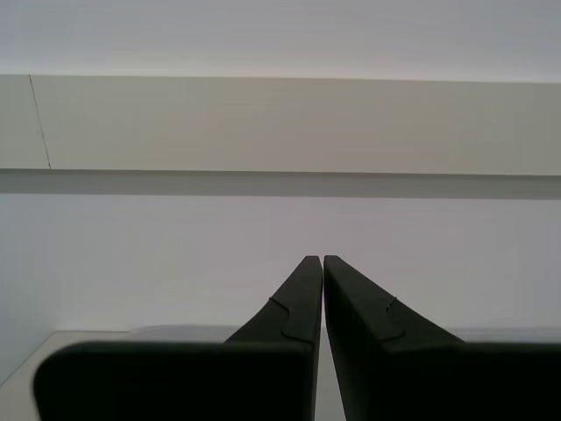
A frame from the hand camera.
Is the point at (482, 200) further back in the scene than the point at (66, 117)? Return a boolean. True
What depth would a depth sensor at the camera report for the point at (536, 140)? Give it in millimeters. 468
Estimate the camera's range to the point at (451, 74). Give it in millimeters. 461
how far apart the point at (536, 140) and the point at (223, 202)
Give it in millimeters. 453
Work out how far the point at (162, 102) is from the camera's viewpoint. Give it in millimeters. 431
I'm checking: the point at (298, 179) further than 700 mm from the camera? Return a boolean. False
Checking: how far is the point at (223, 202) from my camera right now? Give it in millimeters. 539
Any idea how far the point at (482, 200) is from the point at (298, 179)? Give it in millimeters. 301
